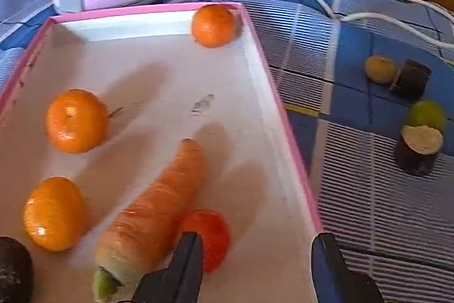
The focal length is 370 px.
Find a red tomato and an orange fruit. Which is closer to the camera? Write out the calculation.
Red tomato: at (207, 223), depth ≈ 16.4 cm
Orange fruit: at (78, 118), depth ≈ 19.7 cm
Compare the depths: 16.4 < 19.7
Closer: red tomato
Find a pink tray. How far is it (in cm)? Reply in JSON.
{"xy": [170, 89], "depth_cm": 26.7}
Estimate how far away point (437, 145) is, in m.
0.227
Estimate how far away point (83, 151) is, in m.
0.206
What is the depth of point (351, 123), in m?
0.268
